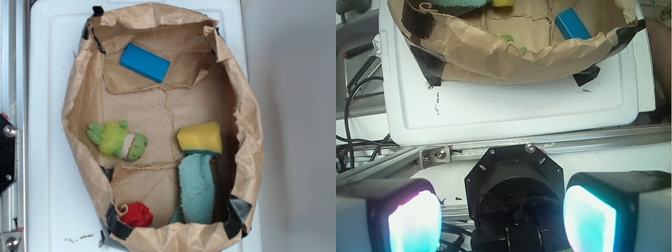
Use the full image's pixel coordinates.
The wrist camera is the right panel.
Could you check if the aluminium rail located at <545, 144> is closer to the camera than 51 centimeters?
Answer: yes
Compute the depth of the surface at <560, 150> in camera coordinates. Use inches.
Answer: 11.1 inches.
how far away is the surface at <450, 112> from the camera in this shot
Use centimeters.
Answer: Roughly 29.3 centimeters.
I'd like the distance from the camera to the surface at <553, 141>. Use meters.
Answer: Its depth is about 0.284 meters.
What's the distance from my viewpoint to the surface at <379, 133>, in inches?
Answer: Approximately 11.8 inches.
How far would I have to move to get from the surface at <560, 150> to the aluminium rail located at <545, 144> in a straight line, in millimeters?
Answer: They're about 25 millimeters apart.
